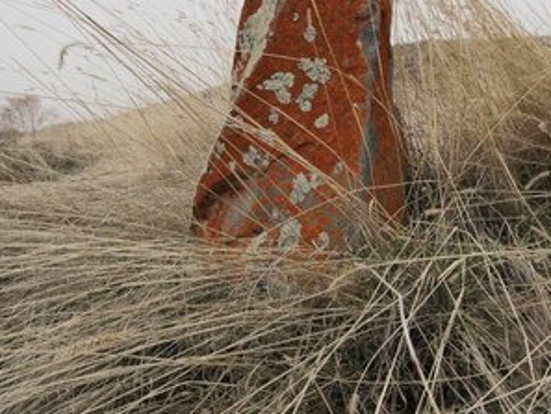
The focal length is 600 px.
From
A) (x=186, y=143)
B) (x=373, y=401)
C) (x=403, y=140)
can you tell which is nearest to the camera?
(x=373, y=401)

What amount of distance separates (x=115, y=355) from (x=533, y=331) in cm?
79

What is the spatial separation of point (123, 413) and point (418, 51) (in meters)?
1.39

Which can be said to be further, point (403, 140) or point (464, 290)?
point (403, 140)

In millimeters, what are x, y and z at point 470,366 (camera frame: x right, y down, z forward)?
(363, 291, 1122)

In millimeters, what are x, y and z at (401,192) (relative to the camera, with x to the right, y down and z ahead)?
(331, -41, 1547)

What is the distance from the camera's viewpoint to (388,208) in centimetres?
151

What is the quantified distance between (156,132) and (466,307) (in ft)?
5.53

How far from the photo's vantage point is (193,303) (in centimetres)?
137

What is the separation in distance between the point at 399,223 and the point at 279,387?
0.51 metres

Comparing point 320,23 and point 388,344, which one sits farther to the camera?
point 320,23

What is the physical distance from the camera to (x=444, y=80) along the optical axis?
190cm

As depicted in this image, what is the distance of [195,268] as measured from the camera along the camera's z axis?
1346 mm

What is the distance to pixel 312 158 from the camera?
1529mm

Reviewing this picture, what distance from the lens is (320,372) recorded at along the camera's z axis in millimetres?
1133

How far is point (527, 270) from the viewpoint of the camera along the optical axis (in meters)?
1.26

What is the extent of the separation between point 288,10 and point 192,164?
0.89 m

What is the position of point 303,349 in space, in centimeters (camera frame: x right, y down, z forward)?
(6, 28, 123)

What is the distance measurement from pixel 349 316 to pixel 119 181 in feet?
5.58

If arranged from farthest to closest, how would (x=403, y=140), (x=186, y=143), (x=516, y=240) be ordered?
(x=186, y=143) > (x=403, y=140) > (x=516, y=240)

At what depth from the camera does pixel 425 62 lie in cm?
203

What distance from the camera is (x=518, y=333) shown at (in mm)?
1164

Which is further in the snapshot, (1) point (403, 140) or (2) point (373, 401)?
(1) point (403, 140)
